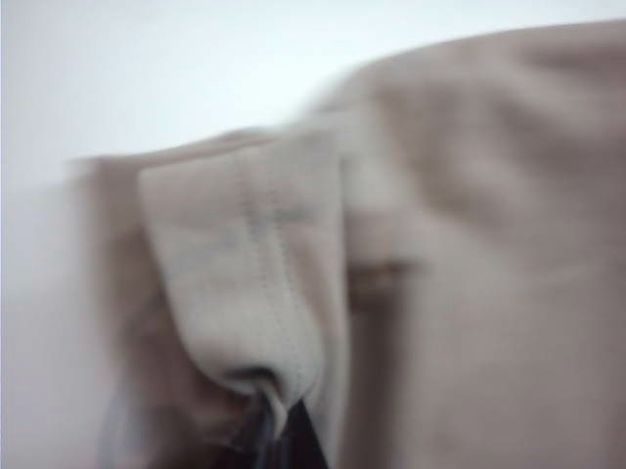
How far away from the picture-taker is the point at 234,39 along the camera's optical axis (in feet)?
0.472

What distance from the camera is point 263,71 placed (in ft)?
0.480

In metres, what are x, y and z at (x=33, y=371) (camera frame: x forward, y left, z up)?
(0.128, 0.082, -0.039)

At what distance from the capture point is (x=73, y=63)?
0.432 feet

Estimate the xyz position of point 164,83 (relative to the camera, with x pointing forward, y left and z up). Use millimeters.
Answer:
(138, 49, 47)

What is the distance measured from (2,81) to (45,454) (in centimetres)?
10.8

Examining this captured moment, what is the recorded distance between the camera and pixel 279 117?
14.8 centimetres

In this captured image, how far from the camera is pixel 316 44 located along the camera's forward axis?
0.496 feet

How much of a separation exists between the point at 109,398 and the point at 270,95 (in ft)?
0.348

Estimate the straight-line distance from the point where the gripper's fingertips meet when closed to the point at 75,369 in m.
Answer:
0.072

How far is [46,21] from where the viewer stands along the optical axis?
130 millimetres

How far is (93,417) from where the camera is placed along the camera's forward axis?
0.429 feet

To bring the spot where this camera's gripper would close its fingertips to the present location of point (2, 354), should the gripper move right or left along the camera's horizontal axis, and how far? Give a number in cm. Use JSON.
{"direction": "left", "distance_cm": 8.1}

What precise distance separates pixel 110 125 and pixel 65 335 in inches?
2.49

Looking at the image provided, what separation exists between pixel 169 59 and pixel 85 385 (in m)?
0.102

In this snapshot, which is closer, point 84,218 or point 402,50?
point 84,218

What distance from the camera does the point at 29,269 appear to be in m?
0.128

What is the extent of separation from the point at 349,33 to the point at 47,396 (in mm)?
149

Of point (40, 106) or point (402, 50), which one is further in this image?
point (402, 50)

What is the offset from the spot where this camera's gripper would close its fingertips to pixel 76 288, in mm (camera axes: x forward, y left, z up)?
(36, 62, 22)

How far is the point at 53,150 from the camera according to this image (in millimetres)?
130

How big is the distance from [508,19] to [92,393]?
193 mm

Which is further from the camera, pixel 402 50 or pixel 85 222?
pixel 402 50

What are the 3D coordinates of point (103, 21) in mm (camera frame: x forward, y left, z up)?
(134, 65, 64)
